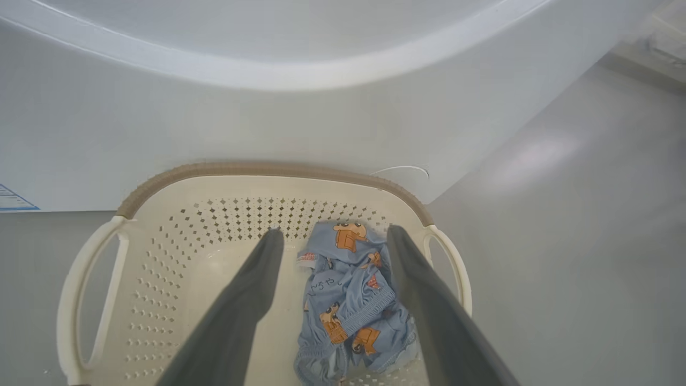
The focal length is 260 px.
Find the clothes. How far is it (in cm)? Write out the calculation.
Position in the image: (353, 300)
Edges: (356, 222), (356, 365)
Size in pixels = 365 - 222 = 143 px
Real size ≈ 16.3 cm
Distance = focal length * real size / size in pixels = 260 * 16.3 / 143 = 29.6 cm
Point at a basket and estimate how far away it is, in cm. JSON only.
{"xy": [268, 168], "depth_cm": 26.1}
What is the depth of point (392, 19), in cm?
17.9
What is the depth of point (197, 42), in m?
0.170
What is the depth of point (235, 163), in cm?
25.5
